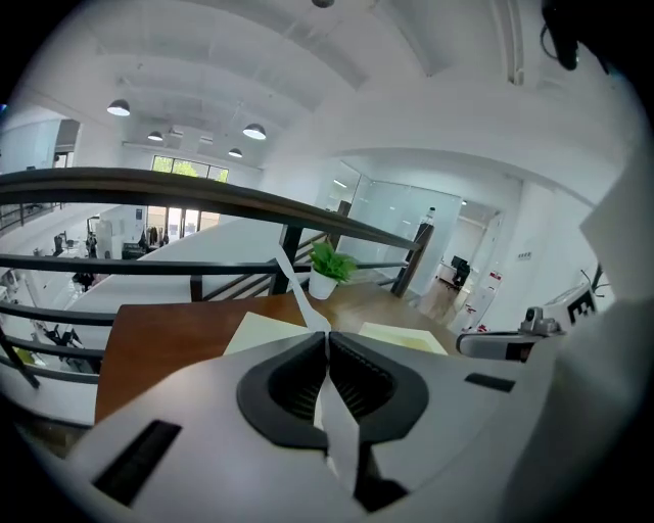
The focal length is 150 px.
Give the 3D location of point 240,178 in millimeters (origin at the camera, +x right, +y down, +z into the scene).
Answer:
(-2915, -2812, 4541)

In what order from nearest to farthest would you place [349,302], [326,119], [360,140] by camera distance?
[349,302] → [360,140] → [326,119]

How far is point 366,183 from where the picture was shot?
13.663ft

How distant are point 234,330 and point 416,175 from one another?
4.31 m

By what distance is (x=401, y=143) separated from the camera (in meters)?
1.65

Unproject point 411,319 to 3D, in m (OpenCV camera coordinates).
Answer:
(0.353, 0.245, 0.567)

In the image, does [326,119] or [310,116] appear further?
[310,116]

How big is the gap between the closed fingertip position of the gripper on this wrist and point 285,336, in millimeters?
264

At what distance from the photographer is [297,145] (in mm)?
3440

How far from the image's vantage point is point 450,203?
2699 millimetres

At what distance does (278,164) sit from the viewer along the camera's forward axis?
4.27m

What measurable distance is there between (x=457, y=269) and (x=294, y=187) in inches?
199.54

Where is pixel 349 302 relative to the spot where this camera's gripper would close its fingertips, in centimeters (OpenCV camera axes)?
(8.2, 10.7, 45.0)

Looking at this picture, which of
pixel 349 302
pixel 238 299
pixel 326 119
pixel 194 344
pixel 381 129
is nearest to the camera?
pixel 194 344

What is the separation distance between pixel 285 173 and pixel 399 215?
3287 millimetres

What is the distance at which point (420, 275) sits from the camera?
311.6 centimetres

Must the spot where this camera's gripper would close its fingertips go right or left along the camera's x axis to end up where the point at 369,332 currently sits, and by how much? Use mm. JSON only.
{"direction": "right", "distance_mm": 106}

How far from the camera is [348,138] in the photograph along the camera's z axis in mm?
2313

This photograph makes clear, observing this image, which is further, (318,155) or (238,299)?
(318,155)

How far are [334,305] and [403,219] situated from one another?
369.8 cm

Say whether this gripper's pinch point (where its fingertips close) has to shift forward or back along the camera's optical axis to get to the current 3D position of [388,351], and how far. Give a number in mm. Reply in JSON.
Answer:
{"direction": "back", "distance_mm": 38}

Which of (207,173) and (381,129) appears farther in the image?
(207,173)

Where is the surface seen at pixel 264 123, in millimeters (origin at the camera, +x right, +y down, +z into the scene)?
(-1695, -3781, 3249)

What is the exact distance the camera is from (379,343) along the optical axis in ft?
0.27

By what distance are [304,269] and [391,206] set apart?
12.747 ft

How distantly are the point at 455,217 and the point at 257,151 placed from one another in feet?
19.30

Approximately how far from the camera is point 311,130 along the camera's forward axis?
306.8 centimetres
